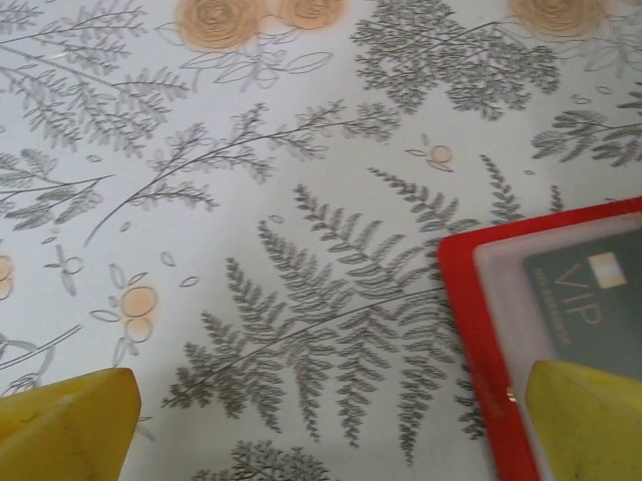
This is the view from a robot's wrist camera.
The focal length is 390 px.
Estimate the distance that separates the surface at 212,413 and the surface at 309,369.
[A] 3.6 centimetres
[B] 5.0 centimetres
-> A
is the surface at 171,266 further away than 19 centimetres from cam
[A] Yes
[B] No
-> B
Estimate depth: the surface at 309,369.
[A] 13.3 centimetres
[B] 27.5 centimetres
-> A
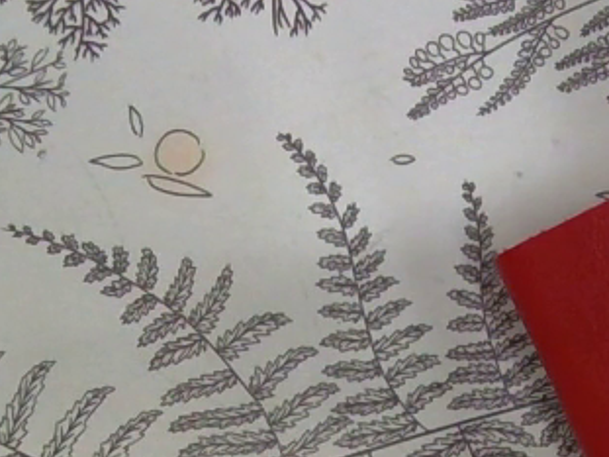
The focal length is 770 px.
Estimate the distance that separates the surface at 476,381 and the surface at 220,428.
[A] 16.9 centimetres
[B] 35.9 centimetres
[C] 8.0 centimetres
[D] 3.8 centimetres
-> D
is the surface at 169,208 further away than 20 centimetres from cam
[A] Yes
[B] No
-> B
Estimate depth: the surface at 220,428.
[A] 6.7 centimetres
[B] 11.0 centimetres
-> B
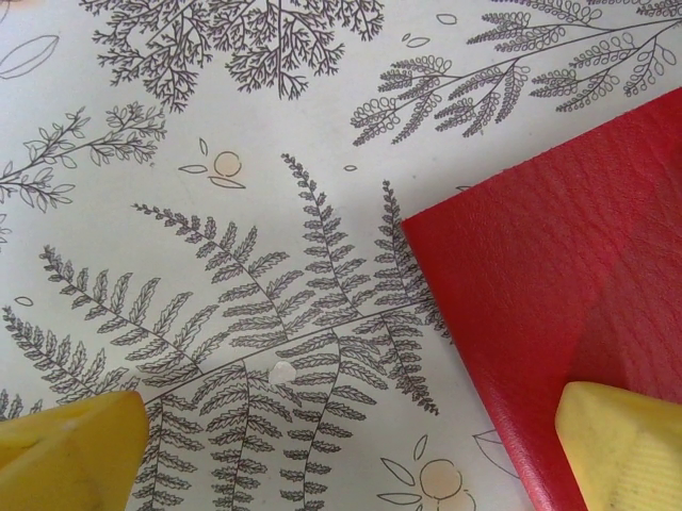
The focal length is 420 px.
Estimate the distance that separates the surface at 375,360 and the surface at 513,293.
[A] 3.8 centimetres
[B] 7.3 centimetres
-> A
is the surface at 99,357 further away than 7 centimetres from cam
[A] No
[B] Yes
-> B
Estimate depth: the surface at 513,293.
[A] 9.6 centimetres
[B] 14.3 centimetres
-> A
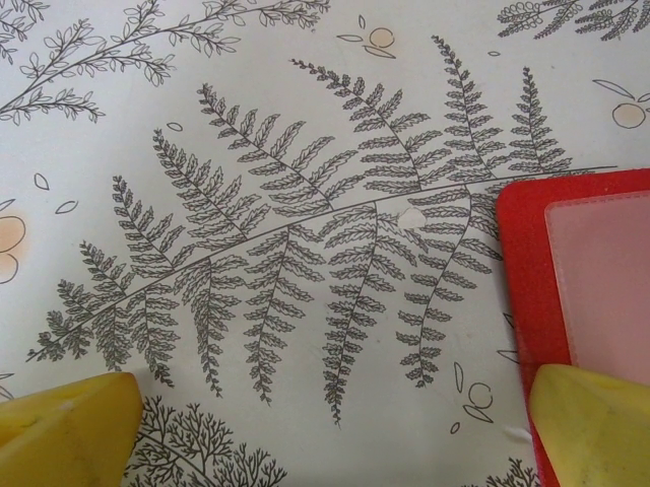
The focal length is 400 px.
Estimate the distance that separates the surface at 360,202 and the surface at 616,133.
[A] 4.6 centimetres
[B] 7.4 centimetres
[C] 11.8 centimetres
-> B
is the surface at 624,280 further away than 16 centimetres from cam
[A] Yes
[B] No
-> B
Estimate depth: the surface at 360,202.
[A] 16.5 centimetres
[B] 10.9 centimetres
-> B
